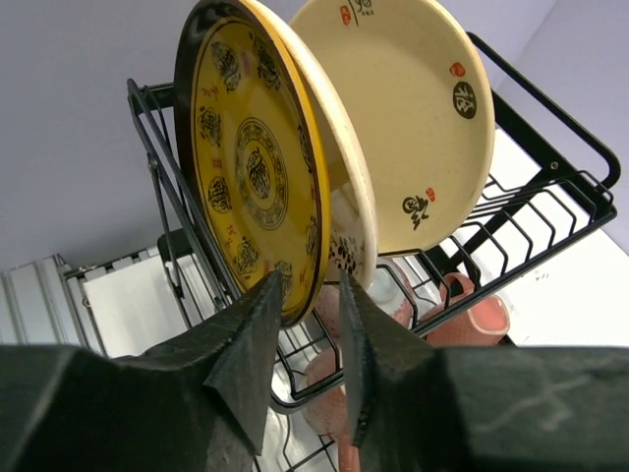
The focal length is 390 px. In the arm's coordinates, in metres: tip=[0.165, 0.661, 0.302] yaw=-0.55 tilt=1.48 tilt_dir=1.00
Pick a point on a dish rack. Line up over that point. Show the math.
Dish rack: pixel (555, 184)
Spot straight below the gripper: (307, 286)
Offset right in the image ≈ 0.192 m
Offset up in the image ≈ 0.126 m
Image right, in the arm's axes = (cos(yaw), sin(yaw)) = (cos(-0.55), sin(-0.55)) = (0.853, -0.523)
Image up, in the arm's axes = (-sin(yaw), cos(yaw)) = (0.523, 0.853)
Move = offset right * image right + offset up * image up = 0.192 * (0.853, -0.523) + 0.126 * (0.523, 0.853) = (0.230, 0.007) m
New position = tip + move = (0.165, 0.661) + (0.230, 0.007) = (0.395, 0.668) m
Distance to move = sqrt(0.230^2 + 0.007^2) = 0.230 m
Lined up before moving (within 0.02 m)? 0.230 >= 0.02, so no
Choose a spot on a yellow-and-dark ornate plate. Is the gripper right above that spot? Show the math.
Yellow-and-dark ornate plate: pixel (252, 162)
Spot straight below the gripper: (307, 286)
Offset right in the image ≈ -0.030 m
Offset up in the image ≈ 0.073 m
Image right, in the arm's axes = (cos(yaw), sin(yaw)) = (cos(-0.55), sin(-0.55)) = (0.853, -0.523)
Image up, in the arm's axes = (-sin(yaw), cos(yaw)) = (0.523, 0.853)
Move = offset right * image right + offset up * image up = -0.030 * (0.853, -0.523) + 0.073 * (0.523, 0.853) = (0.013, 0.078) m
New position = tip + move = (0.165, 0.661) + (0.013, 0.078) = (0.178, 0.739) m
Distance to move = sqrt(0.013^2 + 0.078^2) = 0.079 m
Lined up (within 0.02 m)? 0.079 >= 0.02, so no
